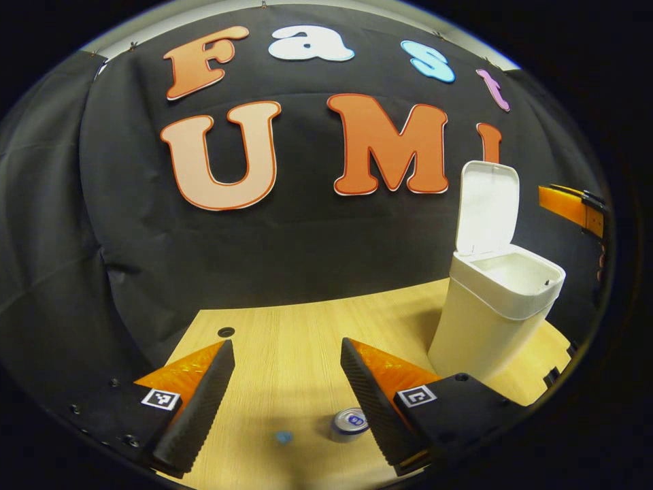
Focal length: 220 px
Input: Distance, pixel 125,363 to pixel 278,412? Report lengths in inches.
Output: 19.8 in
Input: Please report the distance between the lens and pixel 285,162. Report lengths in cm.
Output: 50.2 cm
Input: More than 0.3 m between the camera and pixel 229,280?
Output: yes
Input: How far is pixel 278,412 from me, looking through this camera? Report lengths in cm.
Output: 28.1 cm
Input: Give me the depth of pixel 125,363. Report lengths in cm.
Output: 33.3 cm
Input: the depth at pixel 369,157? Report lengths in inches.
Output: 20.3 in
